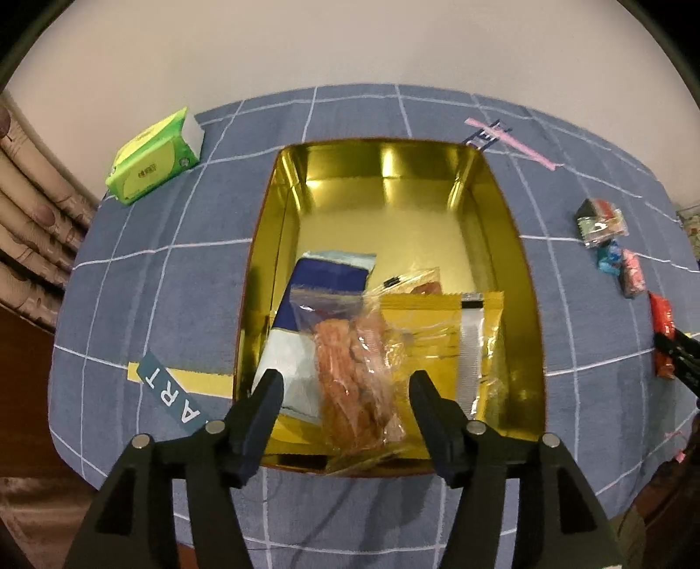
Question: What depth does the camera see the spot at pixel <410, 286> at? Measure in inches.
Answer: Around 7.0 in.

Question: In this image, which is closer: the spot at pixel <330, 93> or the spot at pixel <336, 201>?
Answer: I'd say the spot at pixel <336, 201>.

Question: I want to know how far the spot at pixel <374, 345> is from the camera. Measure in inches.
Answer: Roughly 5.4 in.

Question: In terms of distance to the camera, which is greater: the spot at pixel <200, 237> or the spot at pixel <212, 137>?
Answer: The spot at pixel <212, 137>, it's more distant.

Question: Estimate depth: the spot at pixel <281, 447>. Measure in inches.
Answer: About 5.3 in from the camera.

